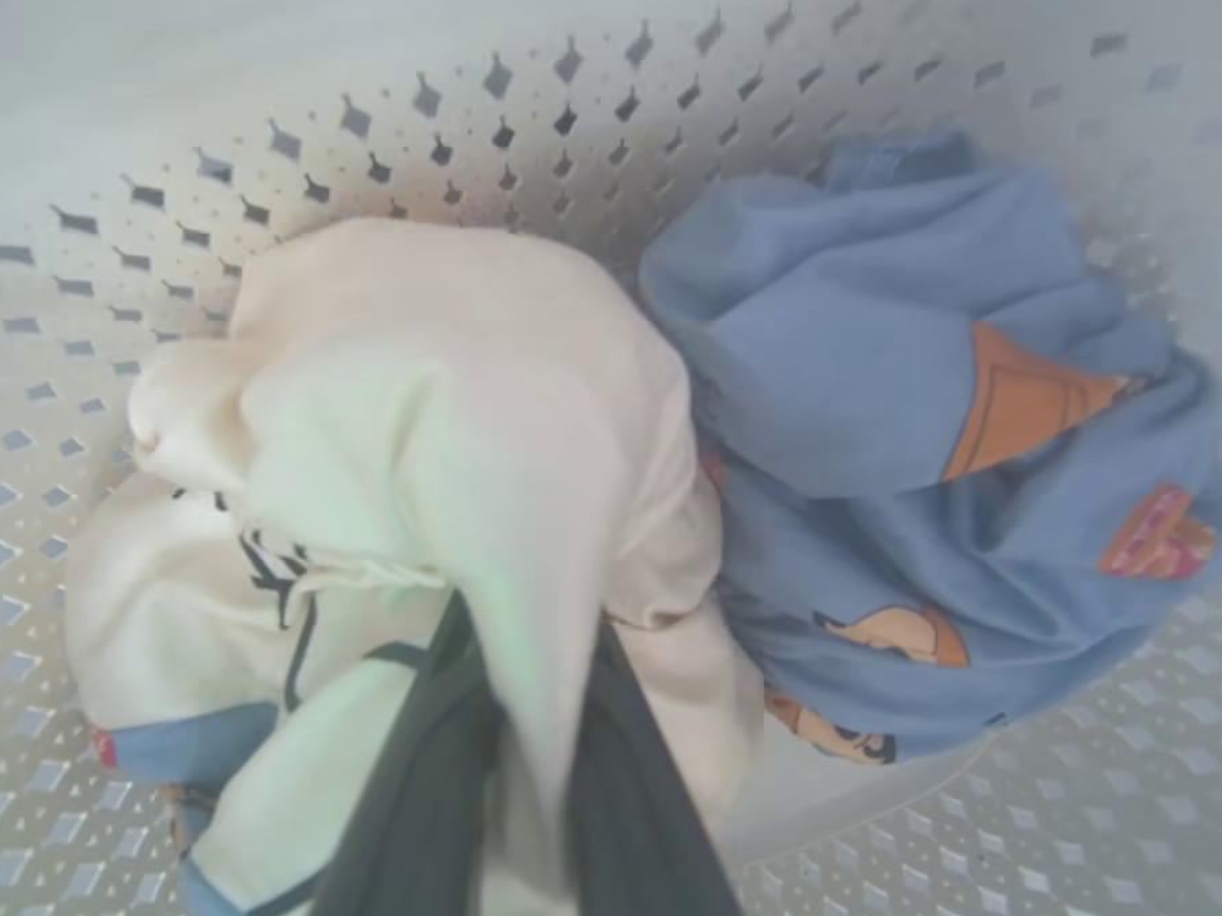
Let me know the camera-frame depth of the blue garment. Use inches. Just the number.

5.2

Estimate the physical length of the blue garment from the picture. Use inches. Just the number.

5.3

